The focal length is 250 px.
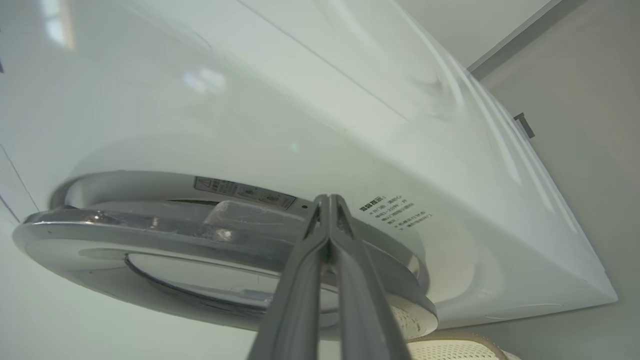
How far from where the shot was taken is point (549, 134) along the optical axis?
52.9 cm

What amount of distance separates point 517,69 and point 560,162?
340mm

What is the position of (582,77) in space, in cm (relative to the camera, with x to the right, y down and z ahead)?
(58.1, -26.5, 51.9)

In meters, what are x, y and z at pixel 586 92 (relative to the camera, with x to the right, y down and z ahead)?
(0.569, -0.222, 0.501)

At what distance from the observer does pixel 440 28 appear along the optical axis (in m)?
0.621

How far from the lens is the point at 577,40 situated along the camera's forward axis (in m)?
0.559

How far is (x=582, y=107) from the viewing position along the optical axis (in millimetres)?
494

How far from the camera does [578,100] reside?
50.7cm

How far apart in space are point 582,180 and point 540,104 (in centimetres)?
23.4

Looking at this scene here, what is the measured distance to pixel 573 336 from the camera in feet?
1.188

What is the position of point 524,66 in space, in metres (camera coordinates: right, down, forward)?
(0.557, -0.355, 0.653)

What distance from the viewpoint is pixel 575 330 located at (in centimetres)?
36.4

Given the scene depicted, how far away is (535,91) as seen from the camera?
600mm

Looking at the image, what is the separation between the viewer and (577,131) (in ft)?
1.590

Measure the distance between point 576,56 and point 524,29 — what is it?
0.461ft
